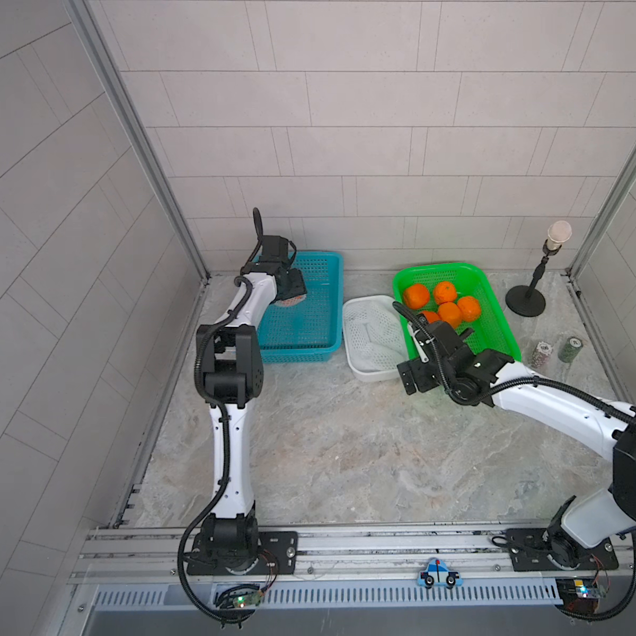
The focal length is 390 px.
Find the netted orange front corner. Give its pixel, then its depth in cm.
(470, 308), 106.1 cm
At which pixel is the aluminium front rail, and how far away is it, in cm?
(339, 565), 72.8 cm
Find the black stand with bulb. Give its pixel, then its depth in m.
(526, 301), 1.141 m
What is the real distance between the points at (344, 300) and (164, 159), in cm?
56.5
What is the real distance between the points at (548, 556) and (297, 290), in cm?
76.9
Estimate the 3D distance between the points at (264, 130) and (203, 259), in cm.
47.1
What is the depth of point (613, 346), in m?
1.087
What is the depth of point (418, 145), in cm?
95.5
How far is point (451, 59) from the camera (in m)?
0.813
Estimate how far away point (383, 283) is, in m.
1.198
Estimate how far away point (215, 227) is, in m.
1.125
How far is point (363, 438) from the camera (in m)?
0.888
